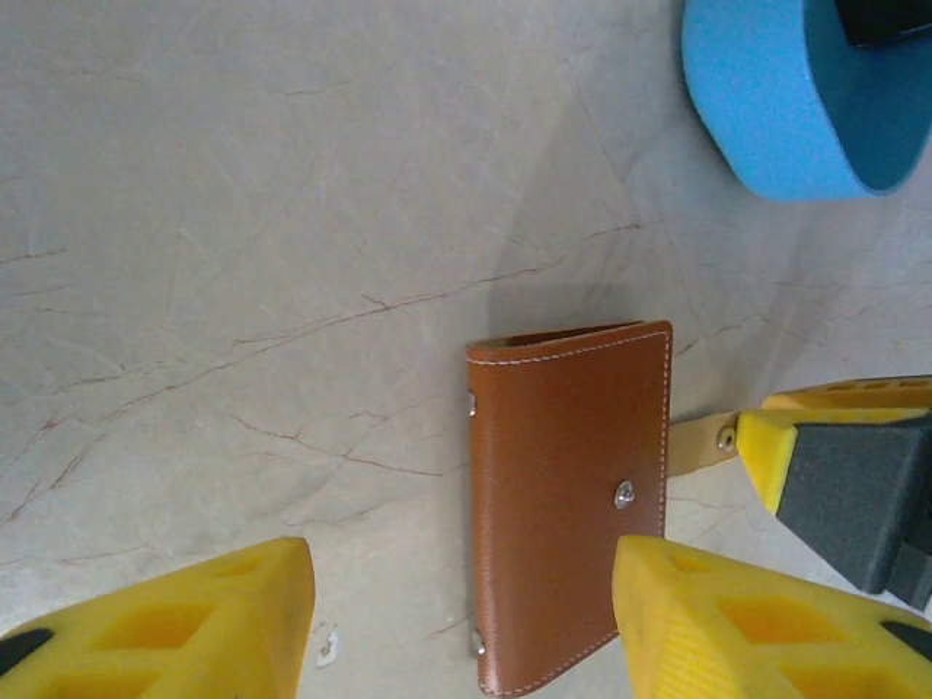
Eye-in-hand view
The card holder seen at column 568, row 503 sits 17cm from the camera.
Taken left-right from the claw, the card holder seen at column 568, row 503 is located 3cm to the right.
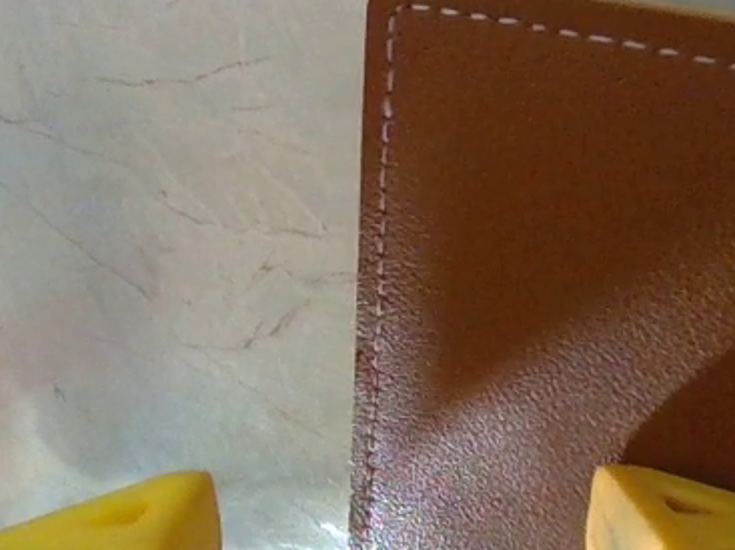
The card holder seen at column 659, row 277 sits 8cm from the camera.
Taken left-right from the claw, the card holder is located 3cm to the right.
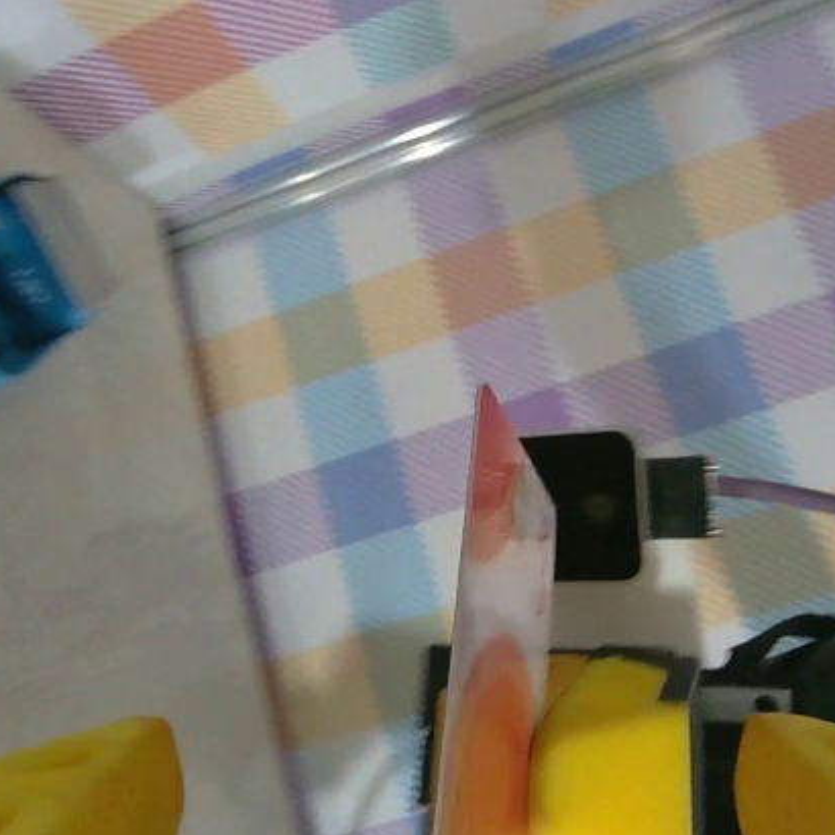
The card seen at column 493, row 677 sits 12cm from the camera.
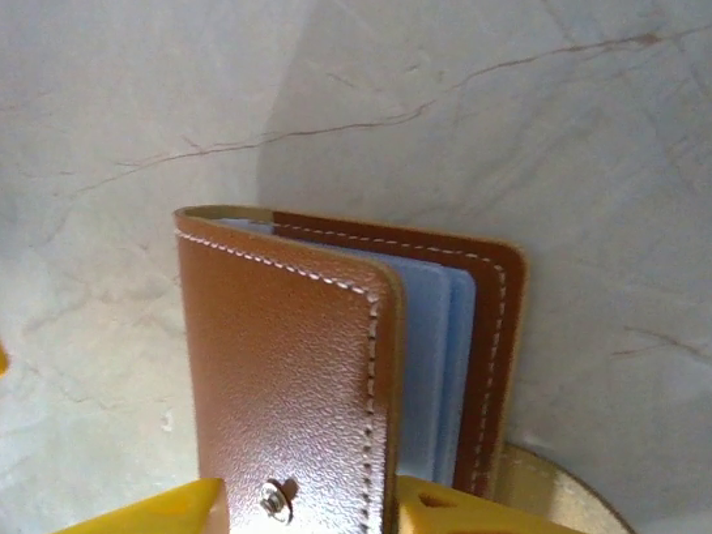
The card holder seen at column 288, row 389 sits 10cm from the camera.
